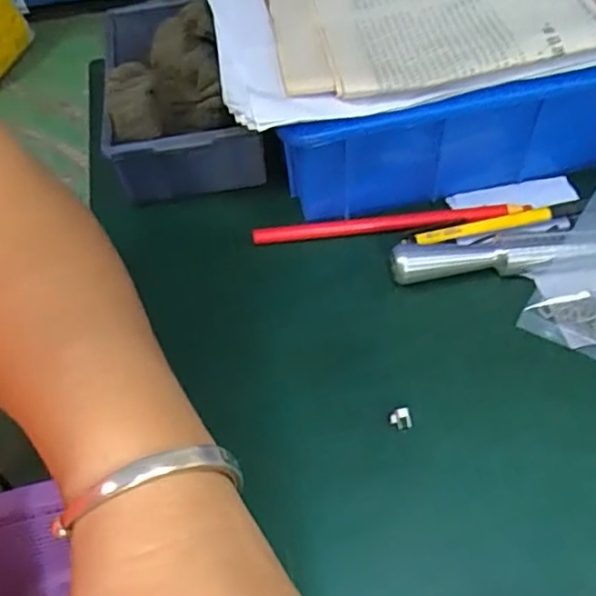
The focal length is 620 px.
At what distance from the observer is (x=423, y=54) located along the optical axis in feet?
1.05

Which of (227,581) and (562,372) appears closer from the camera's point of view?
(227,581)

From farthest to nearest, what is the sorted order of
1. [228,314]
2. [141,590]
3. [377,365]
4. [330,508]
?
[228,314], [377,365], [330,508], [141,590]

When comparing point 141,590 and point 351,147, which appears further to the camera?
point 351,147

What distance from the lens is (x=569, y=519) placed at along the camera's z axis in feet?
0.95

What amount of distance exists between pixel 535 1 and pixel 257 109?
15.4 cm

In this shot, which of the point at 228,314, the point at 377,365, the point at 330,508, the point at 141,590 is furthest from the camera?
the point at 228,314

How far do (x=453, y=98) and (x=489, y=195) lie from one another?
0.317ft

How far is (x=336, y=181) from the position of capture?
35.1cm

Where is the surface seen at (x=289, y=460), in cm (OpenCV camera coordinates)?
(-0.4, 8.2, 31.4)

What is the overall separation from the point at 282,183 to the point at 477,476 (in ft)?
0.70

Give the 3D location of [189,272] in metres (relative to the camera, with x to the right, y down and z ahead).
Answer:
(-0.069, -0.016, 0.396)

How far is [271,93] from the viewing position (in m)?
0.31

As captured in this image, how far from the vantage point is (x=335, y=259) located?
0.37 meters

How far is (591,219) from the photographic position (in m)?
0.34

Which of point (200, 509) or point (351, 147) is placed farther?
point (351, 147)

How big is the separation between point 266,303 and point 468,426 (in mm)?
133

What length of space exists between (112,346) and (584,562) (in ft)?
0.75

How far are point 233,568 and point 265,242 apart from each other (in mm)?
247

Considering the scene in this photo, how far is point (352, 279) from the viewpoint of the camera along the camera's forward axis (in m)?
0.36

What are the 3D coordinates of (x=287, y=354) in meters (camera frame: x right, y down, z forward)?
(-0.006, 0.032, 0.352)

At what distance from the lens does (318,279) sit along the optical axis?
368 mm

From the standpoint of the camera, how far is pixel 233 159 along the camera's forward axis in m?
0.38
